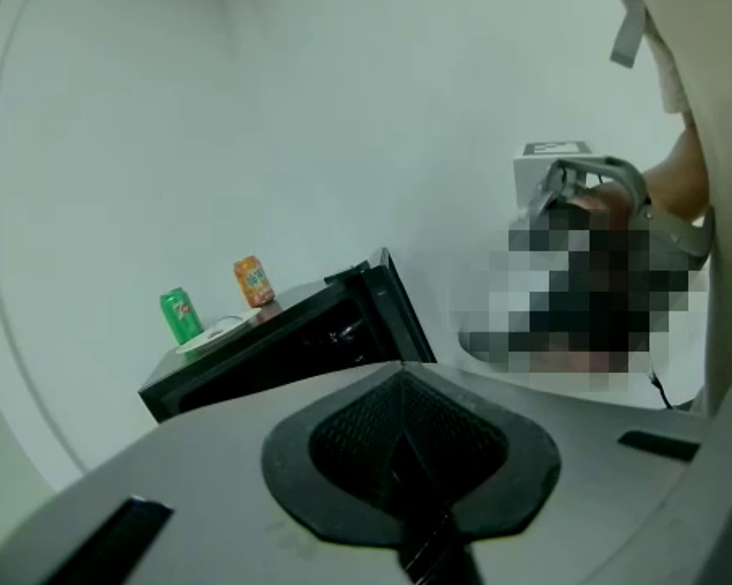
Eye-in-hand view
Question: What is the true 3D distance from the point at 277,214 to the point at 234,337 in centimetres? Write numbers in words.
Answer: sixty-three centimetres

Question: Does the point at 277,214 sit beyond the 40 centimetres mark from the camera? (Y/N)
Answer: Y

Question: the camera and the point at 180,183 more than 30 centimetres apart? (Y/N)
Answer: Y

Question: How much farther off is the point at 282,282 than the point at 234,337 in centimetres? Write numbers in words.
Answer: fifty-two centimetres

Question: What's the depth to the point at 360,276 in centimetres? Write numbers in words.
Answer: forty-two centimetres

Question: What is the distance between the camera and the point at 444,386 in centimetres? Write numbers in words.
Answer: nine centimetres

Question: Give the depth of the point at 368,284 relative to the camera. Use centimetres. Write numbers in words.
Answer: forty-two centimetres

